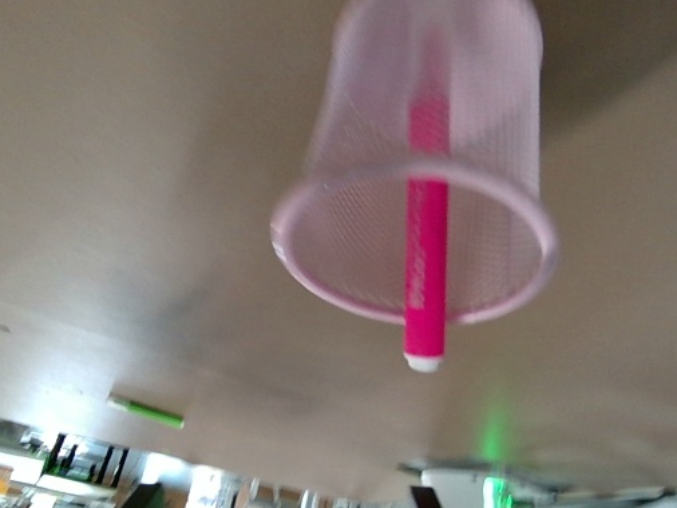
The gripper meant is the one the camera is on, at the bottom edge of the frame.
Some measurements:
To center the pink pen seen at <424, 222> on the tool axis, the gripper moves 4 centimetres right and 9 centimetres up.
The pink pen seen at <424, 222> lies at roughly 15 centimetres from the camera.
